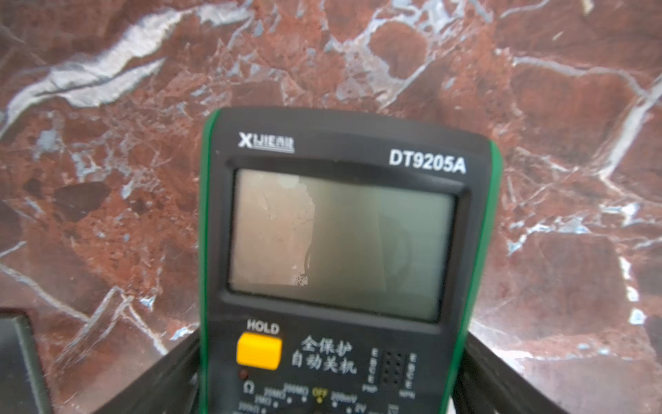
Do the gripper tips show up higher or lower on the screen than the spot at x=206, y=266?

Lower.

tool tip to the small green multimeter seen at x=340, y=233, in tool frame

0.1 in to the right / 2.0 in up / 0.3 in back.

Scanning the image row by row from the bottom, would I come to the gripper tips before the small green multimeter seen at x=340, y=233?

Yes.

